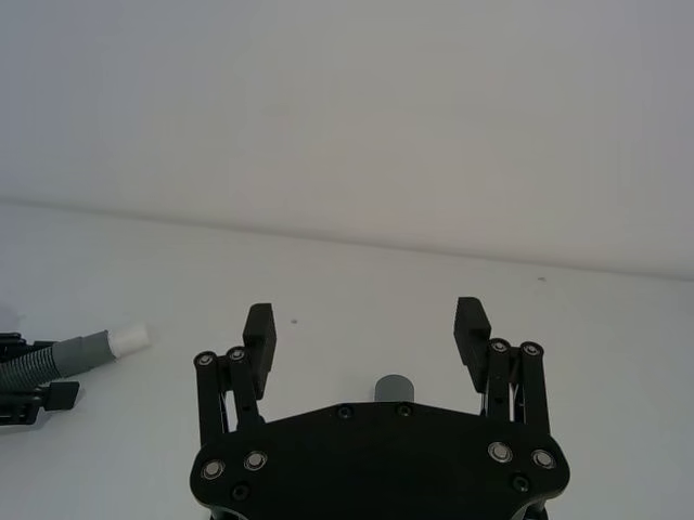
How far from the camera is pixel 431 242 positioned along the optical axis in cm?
47.6

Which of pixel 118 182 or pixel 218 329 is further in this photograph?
pixel 118 182

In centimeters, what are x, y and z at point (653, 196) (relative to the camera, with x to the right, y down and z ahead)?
(29.2, -6.1, 40.5)

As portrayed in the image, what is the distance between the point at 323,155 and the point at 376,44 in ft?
0.39

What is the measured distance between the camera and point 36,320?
362mm

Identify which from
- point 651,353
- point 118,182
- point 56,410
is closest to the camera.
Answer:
point 56,410

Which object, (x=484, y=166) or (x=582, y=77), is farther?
(x=484, y=166)

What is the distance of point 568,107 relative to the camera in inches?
14.74

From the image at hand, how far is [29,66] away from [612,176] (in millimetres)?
598

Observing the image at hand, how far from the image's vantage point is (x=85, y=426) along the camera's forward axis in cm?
28.2

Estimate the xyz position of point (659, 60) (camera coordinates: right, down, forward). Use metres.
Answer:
(0.253, -0.163, 0.344)

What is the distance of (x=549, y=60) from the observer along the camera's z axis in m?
0.36

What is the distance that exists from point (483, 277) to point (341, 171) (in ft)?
0.60

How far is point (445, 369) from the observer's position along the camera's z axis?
33.5 cm

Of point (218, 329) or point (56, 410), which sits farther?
point (218, 329)

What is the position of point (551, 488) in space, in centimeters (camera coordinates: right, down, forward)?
(4.5, 5.1, 9.5)

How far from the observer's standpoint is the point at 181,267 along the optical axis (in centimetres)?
43.6

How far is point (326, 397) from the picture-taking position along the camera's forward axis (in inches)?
12.19

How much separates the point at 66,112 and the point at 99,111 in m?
0.04

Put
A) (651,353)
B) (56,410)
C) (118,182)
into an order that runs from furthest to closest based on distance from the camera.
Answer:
(118,182) > (651,353) > (56,410)

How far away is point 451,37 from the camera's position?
360 mm

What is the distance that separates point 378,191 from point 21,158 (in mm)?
437

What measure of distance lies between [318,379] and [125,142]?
355mm
